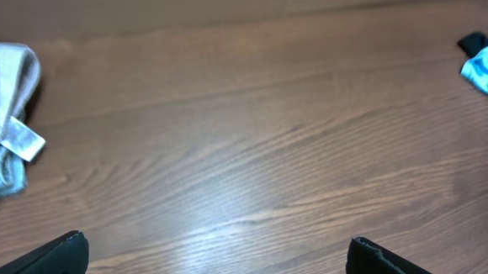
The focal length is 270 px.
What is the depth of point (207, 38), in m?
0.521
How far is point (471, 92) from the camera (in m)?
0.571
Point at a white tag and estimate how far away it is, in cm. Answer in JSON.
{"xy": [23, 141], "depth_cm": 35.0}
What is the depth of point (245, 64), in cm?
50.9
